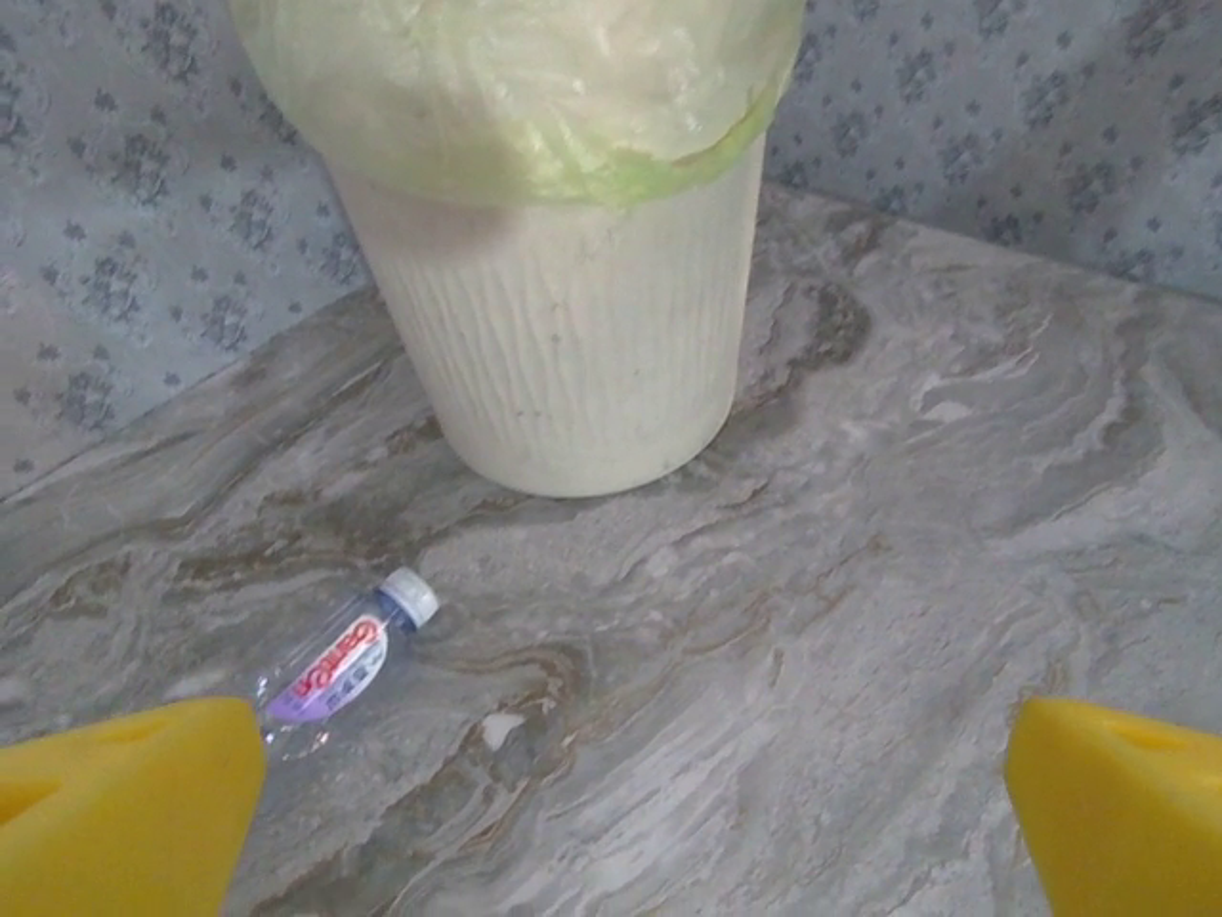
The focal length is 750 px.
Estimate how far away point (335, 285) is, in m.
0.67
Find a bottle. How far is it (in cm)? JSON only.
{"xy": [337, 663], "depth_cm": 36.1}
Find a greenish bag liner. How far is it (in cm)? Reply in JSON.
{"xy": [506, 104], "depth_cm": 27.8}
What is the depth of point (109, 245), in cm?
52.0
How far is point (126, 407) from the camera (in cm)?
57.3
